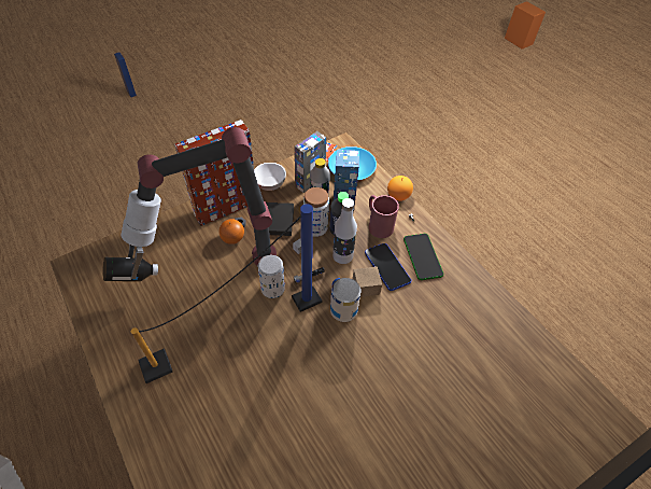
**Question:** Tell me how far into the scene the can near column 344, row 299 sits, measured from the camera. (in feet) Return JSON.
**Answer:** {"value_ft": 4.1}

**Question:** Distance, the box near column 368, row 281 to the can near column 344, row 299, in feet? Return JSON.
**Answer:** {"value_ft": 0.4}

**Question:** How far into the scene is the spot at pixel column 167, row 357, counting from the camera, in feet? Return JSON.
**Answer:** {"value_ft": 4.1}

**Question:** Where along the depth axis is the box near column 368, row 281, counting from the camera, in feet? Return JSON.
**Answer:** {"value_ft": 4.4}

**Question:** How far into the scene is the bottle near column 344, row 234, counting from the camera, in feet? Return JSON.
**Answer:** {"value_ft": 4.4}

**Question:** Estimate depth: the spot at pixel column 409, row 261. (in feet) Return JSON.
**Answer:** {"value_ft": 4.8}

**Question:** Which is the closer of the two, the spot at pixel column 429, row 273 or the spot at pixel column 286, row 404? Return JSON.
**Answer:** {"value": "spot at pixel column 286, row 404"}

